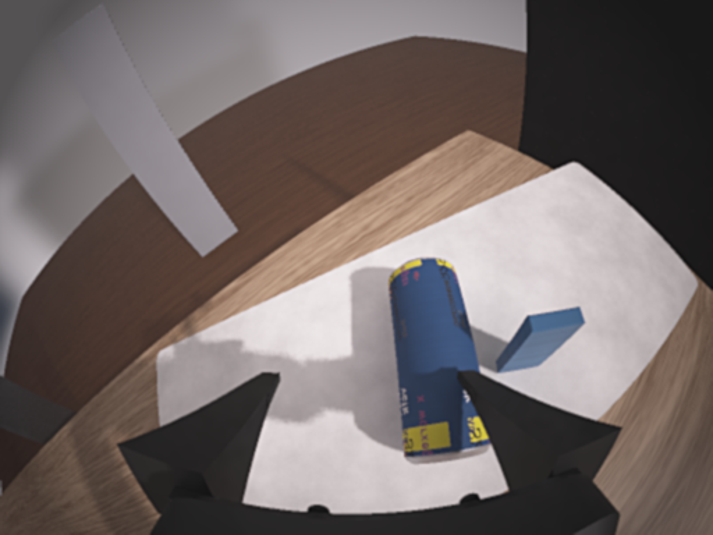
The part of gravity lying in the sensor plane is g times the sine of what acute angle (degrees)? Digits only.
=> 38
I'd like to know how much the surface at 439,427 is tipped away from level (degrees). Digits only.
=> 12
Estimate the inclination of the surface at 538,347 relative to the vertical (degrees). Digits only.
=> 0
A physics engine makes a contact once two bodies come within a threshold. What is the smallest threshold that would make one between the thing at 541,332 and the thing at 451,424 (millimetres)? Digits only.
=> 19
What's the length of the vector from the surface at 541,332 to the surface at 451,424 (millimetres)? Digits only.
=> 65
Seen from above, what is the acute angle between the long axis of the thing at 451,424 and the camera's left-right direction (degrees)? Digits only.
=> 88
